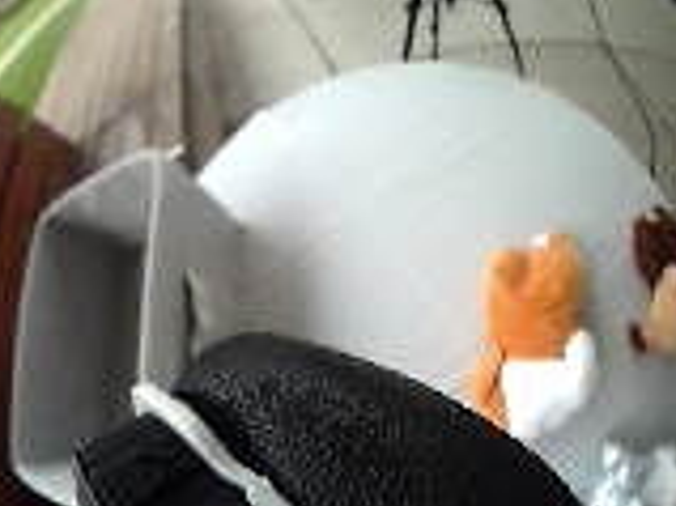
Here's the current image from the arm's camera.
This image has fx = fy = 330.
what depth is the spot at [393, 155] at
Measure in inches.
16.1 in.
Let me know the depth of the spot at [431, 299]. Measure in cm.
33.5 cm.
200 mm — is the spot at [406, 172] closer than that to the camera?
No.
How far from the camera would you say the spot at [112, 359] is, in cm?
37.6 cm.
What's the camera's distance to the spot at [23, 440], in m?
0.228 m.
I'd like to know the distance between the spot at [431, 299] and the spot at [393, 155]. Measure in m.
0.175 m.
